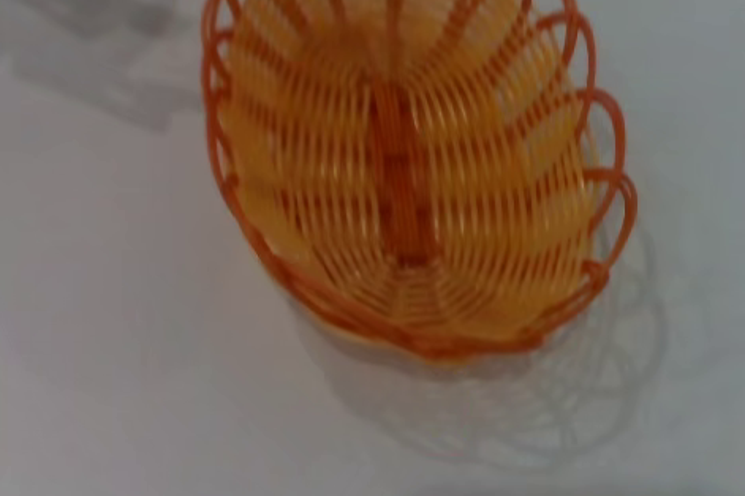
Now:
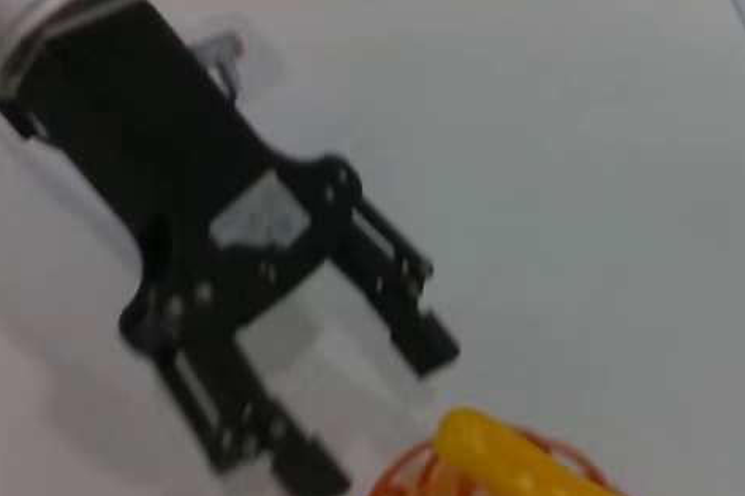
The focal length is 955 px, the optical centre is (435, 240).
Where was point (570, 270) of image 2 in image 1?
out of view
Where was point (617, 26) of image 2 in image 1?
out of view
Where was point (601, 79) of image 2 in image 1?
out of view
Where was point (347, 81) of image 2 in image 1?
out of view
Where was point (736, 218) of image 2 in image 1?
out of view
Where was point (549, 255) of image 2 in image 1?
out of view
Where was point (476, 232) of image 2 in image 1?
out of view
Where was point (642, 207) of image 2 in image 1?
out of view
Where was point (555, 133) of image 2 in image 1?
out of view
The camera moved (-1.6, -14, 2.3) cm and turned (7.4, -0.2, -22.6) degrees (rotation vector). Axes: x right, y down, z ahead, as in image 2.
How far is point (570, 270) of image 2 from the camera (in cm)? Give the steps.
Match in image 1: out of view, so can't triangulate
Estimated depth ~ 43.6 cm
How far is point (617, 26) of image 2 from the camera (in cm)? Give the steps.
Match in image 1: out of view, so can't triangulate
Estimated depth ~ 56.6 cm
